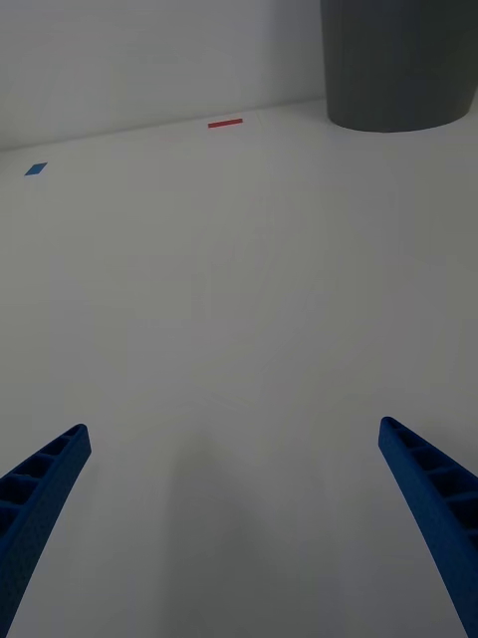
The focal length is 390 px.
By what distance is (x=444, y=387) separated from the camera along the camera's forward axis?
17.9cm

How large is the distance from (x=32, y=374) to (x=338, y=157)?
331mm

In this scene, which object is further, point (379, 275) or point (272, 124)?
point (272, 124)

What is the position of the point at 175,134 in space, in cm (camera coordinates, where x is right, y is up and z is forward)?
(-8.1, 24.4, 50.8)

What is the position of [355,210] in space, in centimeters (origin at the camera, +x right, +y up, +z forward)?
(9.1, 8.6, 30.4)

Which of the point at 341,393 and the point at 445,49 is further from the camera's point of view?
the point at 445,49

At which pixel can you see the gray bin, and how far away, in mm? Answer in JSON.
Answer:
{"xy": [397, 66], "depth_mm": 368}

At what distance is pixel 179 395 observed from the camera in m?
0.197

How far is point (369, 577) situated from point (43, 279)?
0.914 feet

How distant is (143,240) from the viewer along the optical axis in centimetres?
31.6

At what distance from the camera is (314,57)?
0.504 m

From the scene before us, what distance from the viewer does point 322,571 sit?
134 mm

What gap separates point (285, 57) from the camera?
0.502 meters

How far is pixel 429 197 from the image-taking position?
30.3cm

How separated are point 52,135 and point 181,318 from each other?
0.465 metres

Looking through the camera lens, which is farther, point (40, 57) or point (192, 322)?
point (40, 57)

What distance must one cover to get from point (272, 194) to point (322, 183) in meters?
0.045

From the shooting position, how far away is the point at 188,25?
475 mm
